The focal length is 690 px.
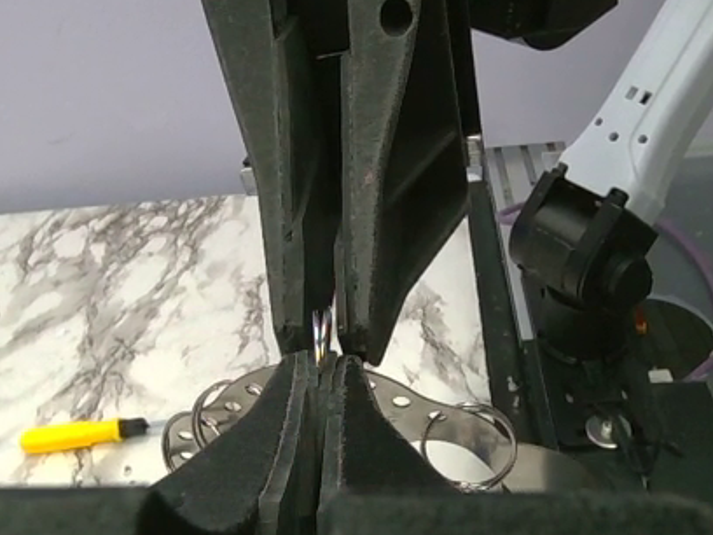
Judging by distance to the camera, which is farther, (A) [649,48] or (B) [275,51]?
(A) [649,48]

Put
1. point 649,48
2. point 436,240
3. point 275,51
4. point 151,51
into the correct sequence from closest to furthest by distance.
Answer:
point 275,51
point 436,240
point 649,48
point 151,51

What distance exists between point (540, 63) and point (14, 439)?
612mm

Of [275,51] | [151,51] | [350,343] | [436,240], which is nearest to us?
[350,343]

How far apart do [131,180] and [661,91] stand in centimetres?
61.1

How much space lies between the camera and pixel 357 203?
0.154 metres

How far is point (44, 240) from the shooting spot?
30.17 inches

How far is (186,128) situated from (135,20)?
12.7 centimetres

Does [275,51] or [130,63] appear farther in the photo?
[130,63]

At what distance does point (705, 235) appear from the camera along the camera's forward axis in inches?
24.85

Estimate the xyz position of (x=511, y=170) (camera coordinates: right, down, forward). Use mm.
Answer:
(169, -106, 753)

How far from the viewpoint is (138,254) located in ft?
2.366

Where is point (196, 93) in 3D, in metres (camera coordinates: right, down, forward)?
(-0.176, -0.190, 0.756)

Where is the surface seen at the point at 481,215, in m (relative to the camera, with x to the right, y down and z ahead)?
(0.127, -0.052, 0.700)

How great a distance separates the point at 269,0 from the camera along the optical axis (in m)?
0.169

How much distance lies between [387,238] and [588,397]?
1.266 feet

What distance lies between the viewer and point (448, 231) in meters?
0.198

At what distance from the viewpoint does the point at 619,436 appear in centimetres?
46.4

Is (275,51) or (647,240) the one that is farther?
(647,240)

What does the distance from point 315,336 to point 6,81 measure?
0.737 m

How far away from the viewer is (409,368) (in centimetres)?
55.3

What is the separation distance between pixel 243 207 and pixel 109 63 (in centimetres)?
20.8

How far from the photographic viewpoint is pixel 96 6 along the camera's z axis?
69.9cm
